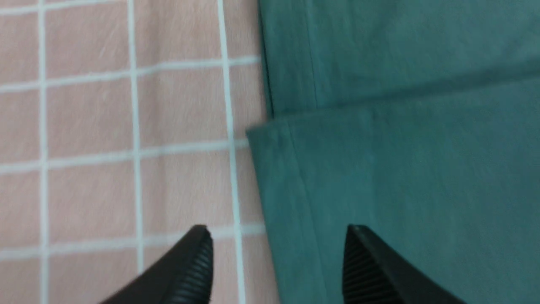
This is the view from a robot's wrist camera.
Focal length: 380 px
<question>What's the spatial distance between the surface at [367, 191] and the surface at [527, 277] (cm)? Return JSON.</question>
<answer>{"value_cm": 7.6}</answer>
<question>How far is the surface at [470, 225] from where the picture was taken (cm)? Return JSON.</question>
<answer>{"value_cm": 16.8}</answer>
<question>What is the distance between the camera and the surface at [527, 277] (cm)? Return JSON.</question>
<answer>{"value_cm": 16.3}</answer>
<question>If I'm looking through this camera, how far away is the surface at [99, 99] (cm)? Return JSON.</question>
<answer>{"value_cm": 18.7}</answer>
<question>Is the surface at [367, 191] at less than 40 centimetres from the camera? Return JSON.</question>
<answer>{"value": true}</answer>
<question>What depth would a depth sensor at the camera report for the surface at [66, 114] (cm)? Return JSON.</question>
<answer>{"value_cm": 18.7}</answer>
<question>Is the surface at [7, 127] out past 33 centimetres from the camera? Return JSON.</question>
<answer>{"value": false}</answer>
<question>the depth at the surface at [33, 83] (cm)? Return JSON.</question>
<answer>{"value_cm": 19.0}</answer>
